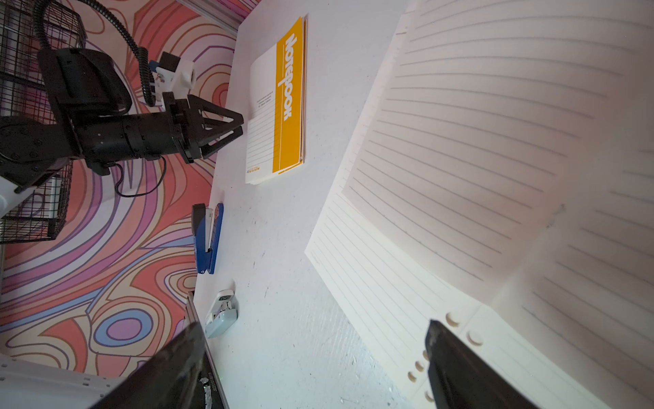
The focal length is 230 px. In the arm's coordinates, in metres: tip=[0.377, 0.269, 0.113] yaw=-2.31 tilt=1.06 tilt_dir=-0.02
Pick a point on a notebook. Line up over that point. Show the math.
Notebook: at (276, 122)
Going straight down, the gripper lands at: (426, 310)
Gap right in the image ≈ -0.196 m
Gap up in the image ≈ 0.224 m
Image right, in the arm's axes = (cos(yaw), sin(yaw)) = (cos(-2.31), sin(-2.31)) = (-0.674, -0.739)
Image up, in the arm's axes = (-sin(yaw), cos(yaw)) = (0.739, -0.674)
Move = gap right * image right + gap up * image up = -0.196 * (-0.674, -0.739) + 0.224 * (0.739, -0.674) = (0.298, -0.006) m
New position = tip + move = (0.377, 0.269) + (0.298, -0.006) = (0.675, 0.263) m
Distance to move = sqrt(0.298^2 + (-0.006)^2) = 0.298 m
Lined up before moving (within 0.02 m)? 0.298 >= 0.02, so no
